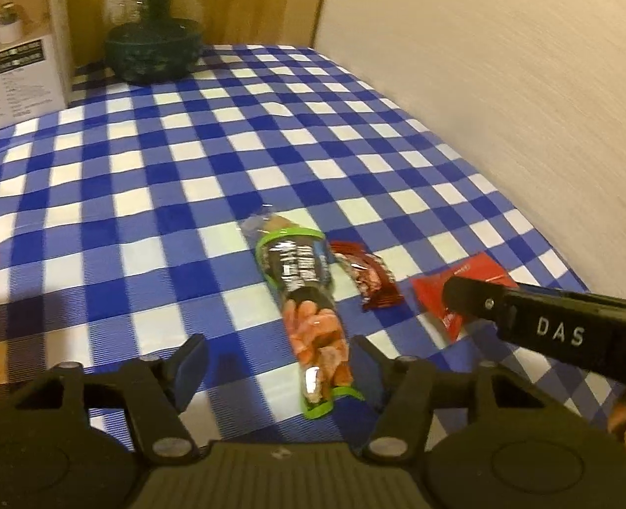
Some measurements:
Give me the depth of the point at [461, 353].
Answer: ~214 mm
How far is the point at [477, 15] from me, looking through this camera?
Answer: ~306 mm
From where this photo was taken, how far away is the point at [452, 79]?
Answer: ~367 mm
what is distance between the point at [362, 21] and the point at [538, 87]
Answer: ~285 mm
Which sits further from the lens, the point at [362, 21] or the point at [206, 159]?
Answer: The point at [362, 21]
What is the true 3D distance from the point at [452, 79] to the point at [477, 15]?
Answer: ~84 mm
